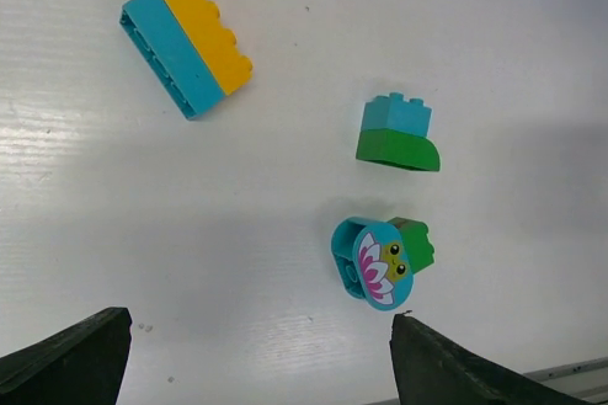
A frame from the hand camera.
What is the distance that the fingertips are from the small green brick at pixel (384, 147), in cm? About 19.6cm
What's the approach-axis offset to the yellow brick at pixel (196, 12) from the fingertips, in cm? About 17.8cm
Right or left: which way to slide the gripper toward the yellow brick at pixel (196, 12)? Left
